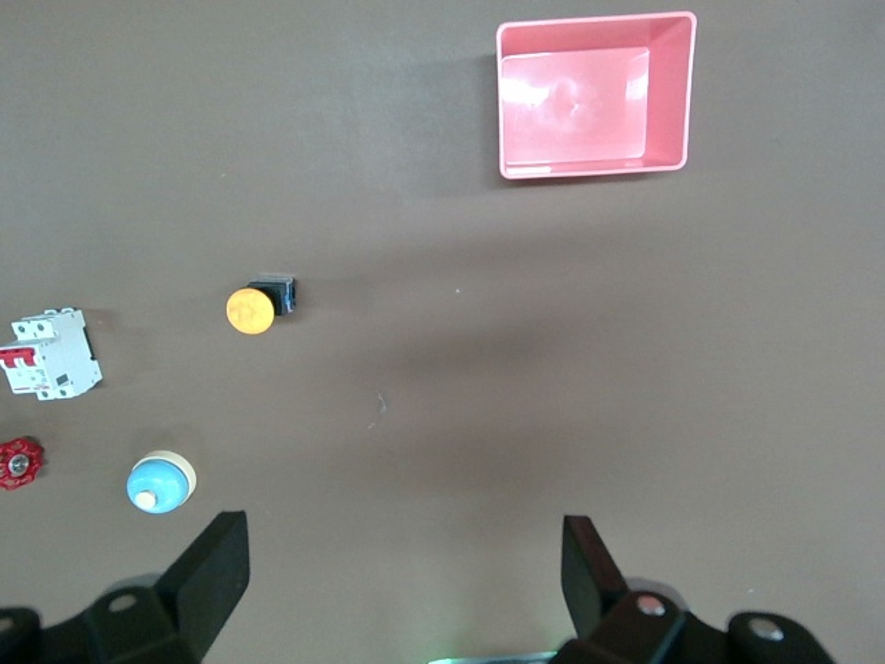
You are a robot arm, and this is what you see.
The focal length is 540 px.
How far sideways must you move the gripper to be aligned with the yellow button at (250,307)? Use centimeters. Roughly is fine. Digits only. Use signs: + is right.
-15

Could you tell me how far to the left or right the pink box at (595,90) is from the fingers? Use centimeters. Roughly is fine. Digits only. Count right as positive.
14

Would a 20 centimetres advance of the TCP along its approach vector fall short of the yellow button at (250,307)?
Yes.

Per the end effector's camera, does it need to go up or down to point at the yellow button at (250,307)?
up

What's the along-axis gap between the gripper tips and the pink box at (595,90)? Use centimeters. Roughly is fine. Digits only.
32

